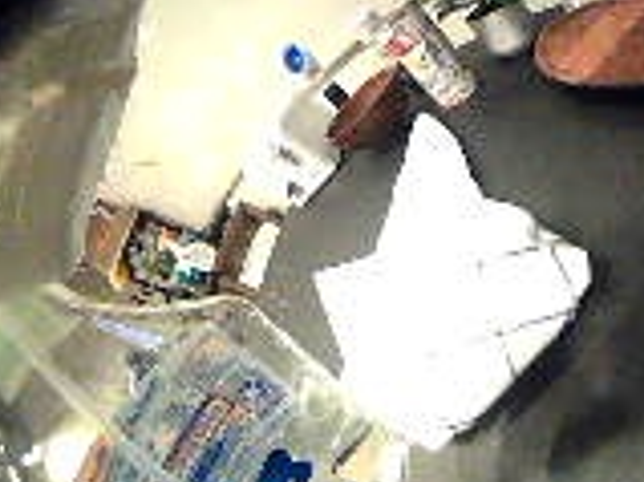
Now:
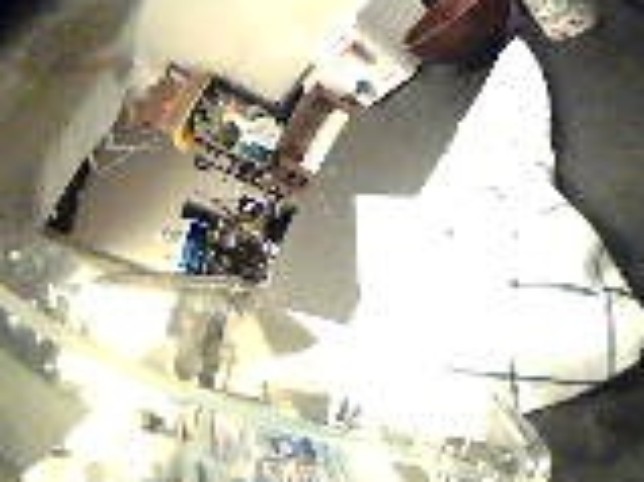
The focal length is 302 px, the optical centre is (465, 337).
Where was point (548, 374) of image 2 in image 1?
[525, 321]
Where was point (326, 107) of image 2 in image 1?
[253, 224]
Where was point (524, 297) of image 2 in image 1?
[493, 269]
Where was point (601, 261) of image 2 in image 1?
[538, 231]
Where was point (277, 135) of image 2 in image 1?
[212, 256]
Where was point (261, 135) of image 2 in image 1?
[196, 259]
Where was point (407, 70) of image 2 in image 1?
[330, 166]
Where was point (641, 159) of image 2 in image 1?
[542, 166]
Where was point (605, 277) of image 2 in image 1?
[545, 239]
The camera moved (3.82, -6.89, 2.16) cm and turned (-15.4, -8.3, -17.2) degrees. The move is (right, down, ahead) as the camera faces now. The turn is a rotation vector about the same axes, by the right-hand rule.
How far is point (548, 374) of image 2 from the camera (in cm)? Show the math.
In image 1: (525, 321)
Lens distortion: small
Without the rotation = (525, 321) rotated by (15.4, 8.3, 17.2) degrees = (591, 263)
Parallax in y = 263 - 374 = -111 px
Pixels from centre = 263 - 337 = -74 px
Depth = (focal length × move down - pixels from centre × move ahead) / parallax = (302 × (-6.89) - (-74) × 2.16) / (-111) = (-2080.78 - (-159.84)) / (-111) = -1920.94 / (-111) = 17.3 cm
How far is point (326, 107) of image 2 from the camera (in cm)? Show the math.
In image 1: (253, 224)
Lens distortion: too large to triangulate
Depth ≈ 108.3 cm
